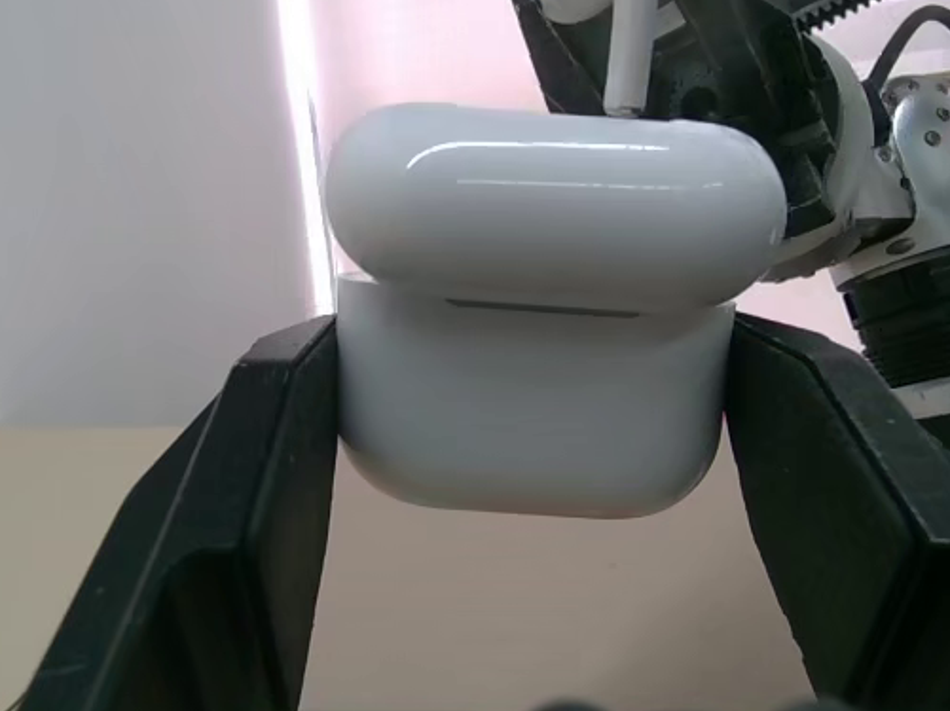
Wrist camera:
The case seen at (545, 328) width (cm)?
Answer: ~4.7 cm
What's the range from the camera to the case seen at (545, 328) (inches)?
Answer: ~3.5 in
